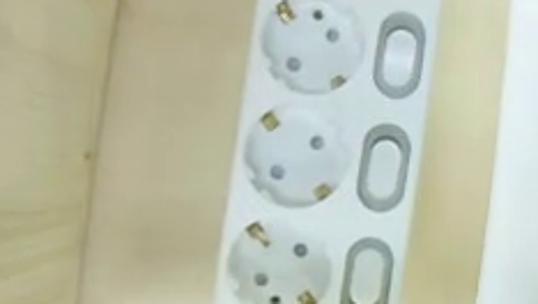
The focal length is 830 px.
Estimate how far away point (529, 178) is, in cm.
34.0
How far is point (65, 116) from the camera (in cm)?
30.2
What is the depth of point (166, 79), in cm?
34.8
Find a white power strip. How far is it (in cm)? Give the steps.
Pixel: (327, 173)
Opposite edges: (239, 129), (421, 155)
Apparent size = sqrt((421 - 239)^2 + (155 - 129)^2) = 184 px
Physical size: about 6.8 cm
Distance = focal length * physical size / apparent size = 830 * 6.8 / 184 = 30.7 cm
